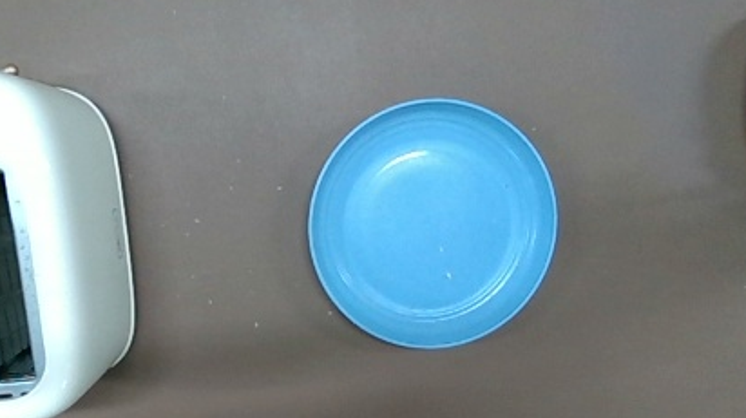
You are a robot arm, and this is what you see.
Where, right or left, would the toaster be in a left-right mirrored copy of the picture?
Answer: right
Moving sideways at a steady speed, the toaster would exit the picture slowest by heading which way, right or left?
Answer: right
